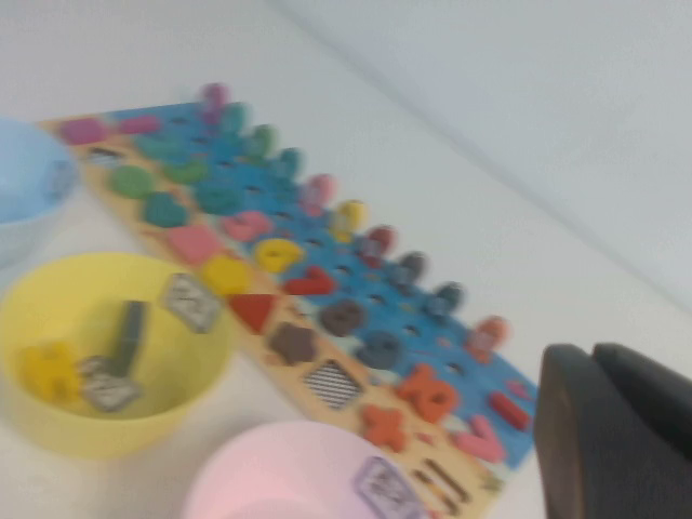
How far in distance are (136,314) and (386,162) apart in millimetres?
380

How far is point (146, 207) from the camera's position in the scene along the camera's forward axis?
0.492m

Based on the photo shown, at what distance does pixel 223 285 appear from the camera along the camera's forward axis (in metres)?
0.450

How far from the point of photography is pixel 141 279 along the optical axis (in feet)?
1.298

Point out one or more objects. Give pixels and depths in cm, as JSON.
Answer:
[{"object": "bowl", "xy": [32, 297], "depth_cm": 36.1}]

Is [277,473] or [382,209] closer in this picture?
[277,473]

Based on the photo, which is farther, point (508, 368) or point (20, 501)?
point (508, 368)

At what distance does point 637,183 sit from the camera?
0.684 meters

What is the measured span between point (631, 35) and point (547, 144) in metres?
0.133

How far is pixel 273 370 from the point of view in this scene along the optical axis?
1.346ft

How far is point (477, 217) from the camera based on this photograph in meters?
0.676

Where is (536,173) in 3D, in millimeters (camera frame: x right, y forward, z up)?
(224, 737, 105)

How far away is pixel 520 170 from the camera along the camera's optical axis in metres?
0.745

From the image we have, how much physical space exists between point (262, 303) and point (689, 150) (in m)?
0.467

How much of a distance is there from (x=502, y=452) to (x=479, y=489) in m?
0.038

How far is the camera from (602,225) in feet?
2.350

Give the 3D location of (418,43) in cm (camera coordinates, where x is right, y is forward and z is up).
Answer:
(9.5, 76.1, 25.9)

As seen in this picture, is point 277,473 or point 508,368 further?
point 508,368
